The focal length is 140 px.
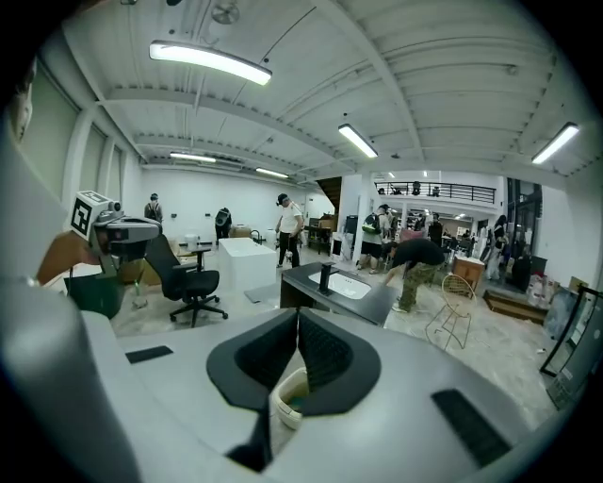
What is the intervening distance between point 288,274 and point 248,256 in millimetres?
1220

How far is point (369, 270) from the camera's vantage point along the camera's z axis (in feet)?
11.022

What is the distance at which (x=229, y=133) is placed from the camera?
2.441 m

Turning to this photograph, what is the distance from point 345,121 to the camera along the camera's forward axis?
77.95 inches

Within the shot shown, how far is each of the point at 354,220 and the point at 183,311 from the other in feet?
14.880

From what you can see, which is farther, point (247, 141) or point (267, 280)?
point (247, 141)

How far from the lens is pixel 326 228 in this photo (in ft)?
15.587

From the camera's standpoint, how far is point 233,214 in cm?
485.7

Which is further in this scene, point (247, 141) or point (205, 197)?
point (205, 197)

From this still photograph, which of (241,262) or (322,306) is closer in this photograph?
(322,306)

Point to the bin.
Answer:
[285, 399]

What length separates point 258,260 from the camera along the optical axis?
7.179ft

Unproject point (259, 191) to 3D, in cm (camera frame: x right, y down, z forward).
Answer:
(-173.5, -188.8, 534.1)

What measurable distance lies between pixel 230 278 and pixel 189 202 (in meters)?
3.552

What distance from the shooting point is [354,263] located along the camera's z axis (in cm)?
387.2

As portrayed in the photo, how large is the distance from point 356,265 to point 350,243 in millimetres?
737

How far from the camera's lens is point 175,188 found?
346.4 centimetres

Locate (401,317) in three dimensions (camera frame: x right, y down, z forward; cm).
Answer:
(136.3, 109.2, 157.8)
